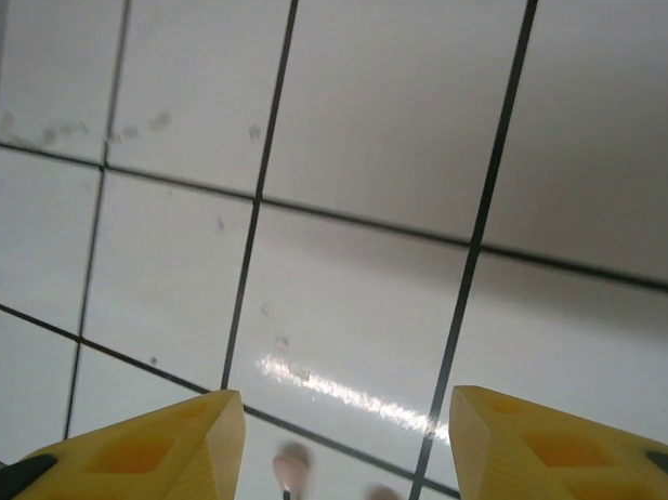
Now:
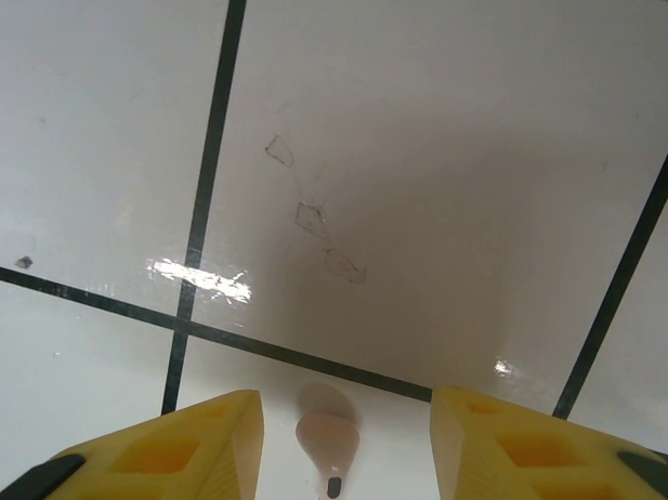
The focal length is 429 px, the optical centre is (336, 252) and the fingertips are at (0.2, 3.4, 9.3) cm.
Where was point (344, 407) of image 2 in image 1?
[300, 451]
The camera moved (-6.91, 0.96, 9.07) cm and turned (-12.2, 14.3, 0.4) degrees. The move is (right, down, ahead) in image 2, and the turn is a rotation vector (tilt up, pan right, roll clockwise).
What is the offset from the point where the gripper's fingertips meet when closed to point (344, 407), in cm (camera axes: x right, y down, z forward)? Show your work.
Match in image 1: (300, 451)
Lens distortion: small
With the camera's turn undone = (300, 451) rotated by (12.2, -14.3, -0.4) degrees = (195, 356)
Parallax in x = 195 - 344 = -149 px
Pixels from centre = 195 - 336 = -141 px
Depth = (focal length * move right - pixels from centre * move ahead) / parallax = (429 * (-6.91) - (-141) * 9.07) / (-149) = (-2964.39 - (-1278.87)) / (-149) = -1685.52 / (-149) = 11.3 cm
Right of the camera = (x - centre x) * depth / focal length = (344 - 336) * 11.3 / 429 = 0.2 cm
Down from the camera = (y - centre y) * depth / focal length = (407 - 252) * 11.3 / 429 = 4.1 cm
From the fingertips = (right, down, depth) - fingertips = (0.2, 4.1, 11.3) - (0.2, 3.4, 9.3) = (0.0, 0.7, 2.0) cm
Between the fingers? maybe
